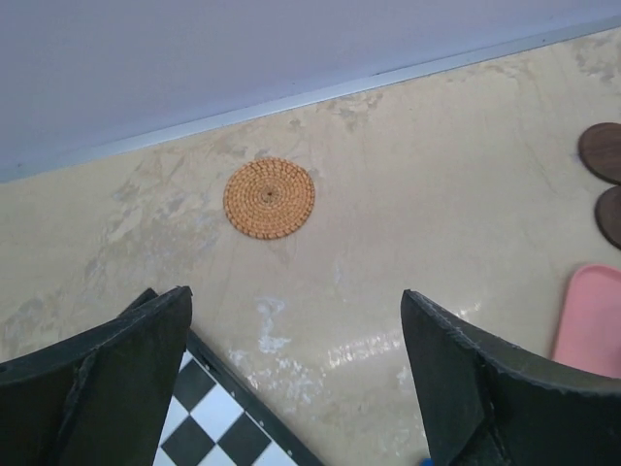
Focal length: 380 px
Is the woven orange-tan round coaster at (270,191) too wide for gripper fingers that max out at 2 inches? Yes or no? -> yes
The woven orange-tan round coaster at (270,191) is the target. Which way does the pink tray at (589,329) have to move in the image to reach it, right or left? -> left
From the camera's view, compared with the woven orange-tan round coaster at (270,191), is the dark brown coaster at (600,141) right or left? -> right
